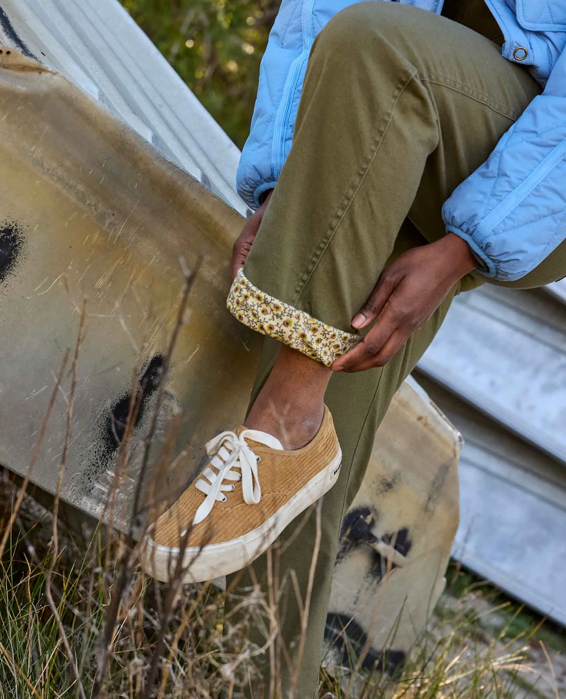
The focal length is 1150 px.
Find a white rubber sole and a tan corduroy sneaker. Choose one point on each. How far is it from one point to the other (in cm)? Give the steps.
White rubber sole: pixel (238, 546), depth ≈ 124.1 cm
Tan corduroy sneaker: pixel (240, 502), depth ≈ 127.2 cm
Offset in the image plane ≈ 4.3 cm
Depth offset = 127.2 - 124.1 = 3.1 cm
Total distance = √(offset in the image plane² + depth offset²) = √(4.3² + 3.1²) = 5.3 cm
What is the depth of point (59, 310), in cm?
136.1
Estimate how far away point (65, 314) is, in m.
1.365
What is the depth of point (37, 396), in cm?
135.5
